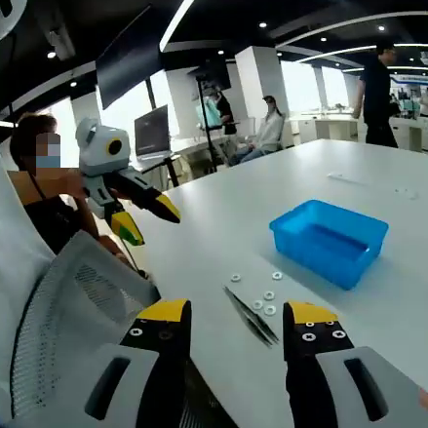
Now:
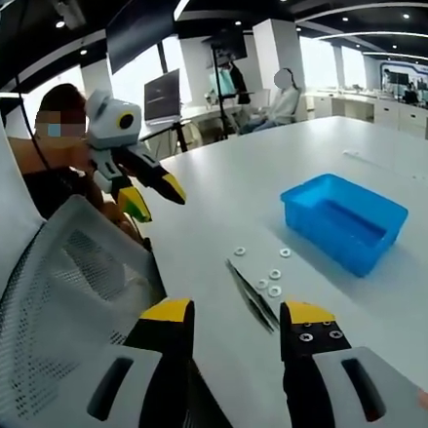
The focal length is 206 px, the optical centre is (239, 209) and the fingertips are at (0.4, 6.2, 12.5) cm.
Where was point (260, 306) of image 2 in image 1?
[258, 324]
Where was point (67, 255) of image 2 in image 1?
[77, 286]
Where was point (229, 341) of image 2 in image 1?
[232, 356]
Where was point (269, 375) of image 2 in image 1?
[271, 383]
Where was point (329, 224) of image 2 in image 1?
[315, 246]
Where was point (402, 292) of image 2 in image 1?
[389, 299]
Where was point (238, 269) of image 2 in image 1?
[235, 293]
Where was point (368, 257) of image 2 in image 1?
[353, 272]
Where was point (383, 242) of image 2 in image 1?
[366, 256]
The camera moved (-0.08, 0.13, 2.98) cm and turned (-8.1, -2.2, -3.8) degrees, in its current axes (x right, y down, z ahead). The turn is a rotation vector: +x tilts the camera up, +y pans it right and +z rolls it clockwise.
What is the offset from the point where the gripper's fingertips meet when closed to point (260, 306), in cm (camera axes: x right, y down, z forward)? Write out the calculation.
In image 1: (258, 324)
Lens distortion: too large to triangulate
Depth ≈ 21.2 cm
Right of the camera ≈ 2.4 cm
Down from the camera ≈ 10.9 cm
From the fingertips = (right, down, depth) − fingertips = (2.4, 10.9, 21.2) − (0.4, 6.2, 12.5) = (2.0, 4.7, 8.7) cm
Would closing now pinch that exact spot? no
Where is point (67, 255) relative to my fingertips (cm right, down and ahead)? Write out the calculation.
In image 1: (77, 286)
Lens distortion: large, but it mostly cancels out here
With the camera's turn undone = (77, 286) rotated by (8.1, 2.2, 3.8) degrees = (92, 243)
Shift in x = 92 − 67 = 25 px
Pixels from centre = 92 − 239 = -147 px
Depth = (focal length × move right − pixels from centre × move ahead) ÷ shift = (206 × (-0.08) − (-147) × 2.98) ÷ 25 = (-16.48 − (-438.06)) ÷ 25 = 421.58 ÷ 25 = 16.9 cm
Right of the camera ≈ -19.4 cm
Down from the camera ≈ 5.3 cm
From the fingertips = (right, down, depth) − fingertips = (-19.4, 5.3, 16.9) − (0.4, 6.2, 12.5) = (-19.8, -0.9, 4.4) cm
Would closing now pinch that exact spot? no
